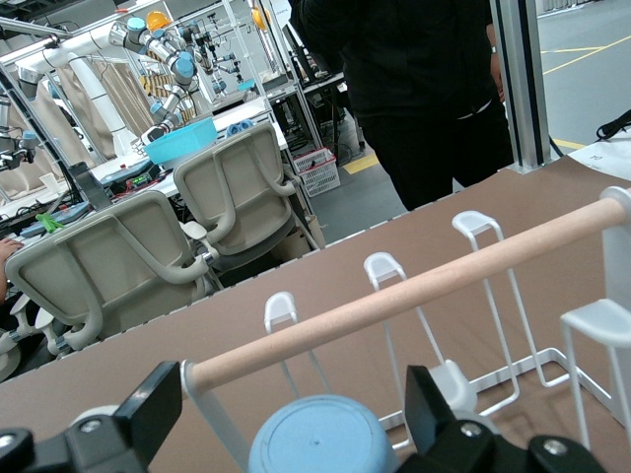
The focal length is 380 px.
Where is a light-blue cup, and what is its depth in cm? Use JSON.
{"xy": [321, 439], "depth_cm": 14.3}
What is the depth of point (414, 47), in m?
0.892
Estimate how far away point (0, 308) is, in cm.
134.6
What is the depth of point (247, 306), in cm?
54.4
